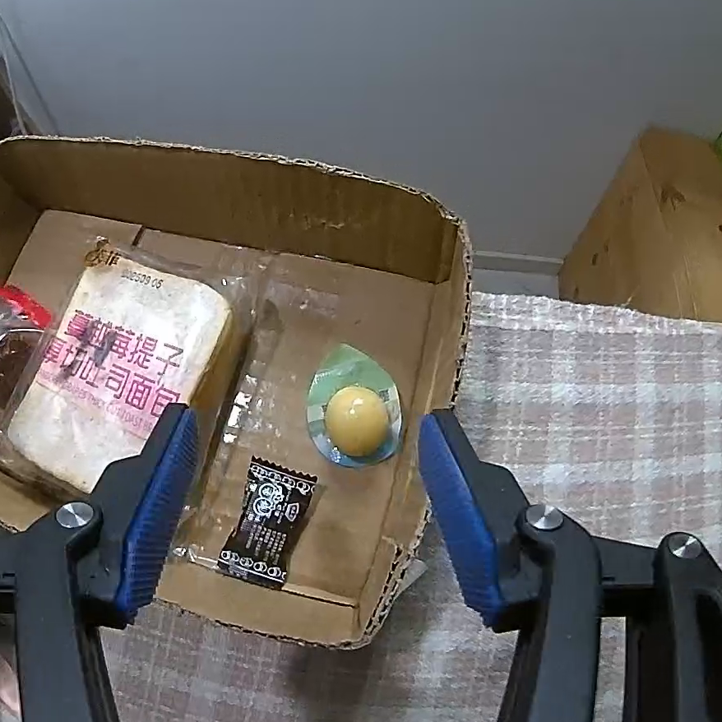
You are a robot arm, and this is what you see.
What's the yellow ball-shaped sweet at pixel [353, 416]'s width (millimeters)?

28 mm or so.

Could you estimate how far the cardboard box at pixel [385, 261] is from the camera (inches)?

About 9.3 in from the camera.

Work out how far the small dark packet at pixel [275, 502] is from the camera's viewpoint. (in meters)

About 0.193 m from the camera.

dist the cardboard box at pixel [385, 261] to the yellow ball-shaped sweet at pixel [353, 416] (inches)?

About 3.0 in.

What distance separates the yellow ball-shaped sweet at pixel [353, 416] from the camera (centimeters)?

Its depth is about 19.8 cm.

